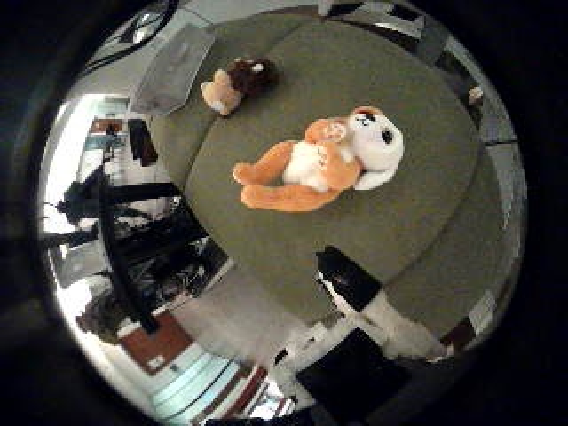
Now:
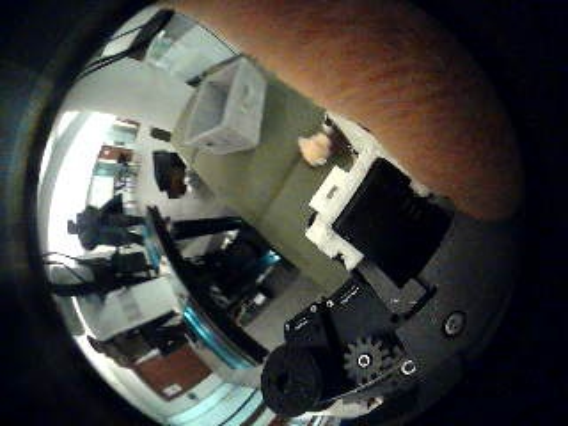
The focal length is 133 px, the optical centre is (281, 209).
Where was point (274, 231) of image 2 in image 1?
[193, 197]
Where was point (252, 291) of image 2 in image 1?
[195, 262]
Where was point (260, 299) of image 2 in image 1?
[201, 271]
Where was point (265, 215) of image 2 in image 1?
[187, 178]
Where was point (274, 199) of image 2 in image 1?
[193, 159]
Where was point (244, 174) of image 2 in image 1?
[175, 134]
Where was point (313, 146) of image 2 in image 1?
[212, 86]
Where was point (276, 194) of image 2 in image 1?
[195, 153]
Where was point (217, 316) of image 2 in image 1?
[123, 276]
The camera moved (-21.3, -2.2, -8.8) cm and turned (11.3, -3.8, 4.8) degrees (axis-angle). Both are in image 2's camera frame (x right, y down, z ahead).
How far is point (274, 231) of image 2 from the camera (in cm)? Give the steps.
In image 1: (193, 197)
Lens distortion: too large to triangulate
Depth by eye ≈ 45.4 cm
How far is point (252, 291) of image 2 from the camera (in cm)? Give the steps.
In image 1: (195, 262)
Lens distortion: too large to triangulate
Depth by eye ≈ 60.8 cm
